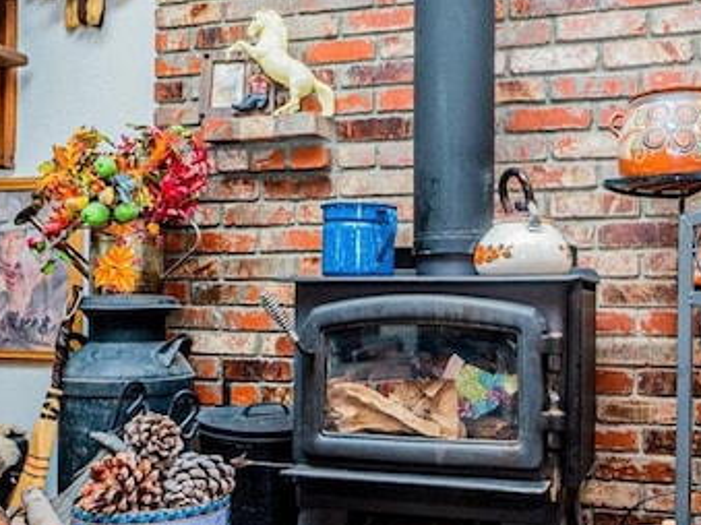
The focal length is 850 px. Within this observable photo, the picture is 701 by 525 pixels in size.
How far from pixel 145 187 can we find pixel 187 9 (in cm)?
59

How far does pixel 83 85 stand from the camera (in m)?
2.64

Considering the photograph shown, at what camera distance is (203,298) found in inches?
96.9

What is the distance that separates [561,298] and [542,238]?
0.13 m

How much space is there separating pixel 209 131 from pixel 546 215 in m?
0.95

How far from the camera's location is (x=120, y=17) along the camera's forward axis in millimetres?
2606

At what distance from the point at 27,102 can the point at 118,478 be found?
5.15ft

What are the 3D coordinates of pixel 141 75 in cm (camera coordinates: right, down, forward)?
(-60, -54, 258)

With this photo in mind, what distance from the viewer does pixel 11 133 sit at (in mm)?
2693

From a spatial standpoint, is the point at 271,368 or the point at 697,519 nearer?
the point at 697,519

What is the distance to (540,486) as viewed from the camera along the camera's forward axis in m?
1.55

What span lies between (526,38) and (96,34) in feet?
4.23

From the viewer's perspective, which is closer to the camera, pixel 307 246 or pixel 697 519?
pixel 697 519

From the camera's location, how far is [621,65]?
2.06 m

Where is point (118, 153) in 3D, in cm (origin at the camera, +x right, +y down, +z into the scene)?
(-59, -28, 228)

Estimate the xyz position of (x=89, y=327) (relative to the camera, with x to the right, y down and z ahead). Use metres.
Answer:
(-0.66, 0.17, 2.24)

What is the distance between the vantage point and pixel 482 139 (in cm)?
187

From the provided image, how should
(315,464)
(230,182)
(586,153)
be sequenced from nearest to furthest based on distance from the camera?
(315,464), (586,153), (230,182)

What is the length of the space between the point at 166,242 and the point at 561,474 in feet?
4.51

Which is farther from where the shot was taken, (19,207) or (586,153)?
(19,207)

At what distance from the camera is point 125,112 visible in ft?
8.50

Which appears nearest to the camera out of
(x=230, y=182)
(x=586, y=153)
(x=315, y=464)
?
(x=315, y=464)

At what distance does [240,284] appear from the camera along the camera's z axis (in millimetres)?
2418
